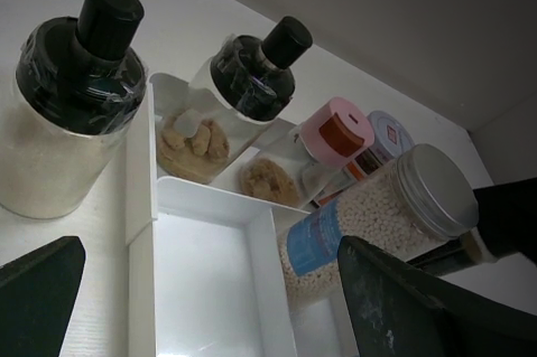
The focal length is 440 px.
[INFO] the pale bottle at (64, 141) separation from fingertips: 10 cm
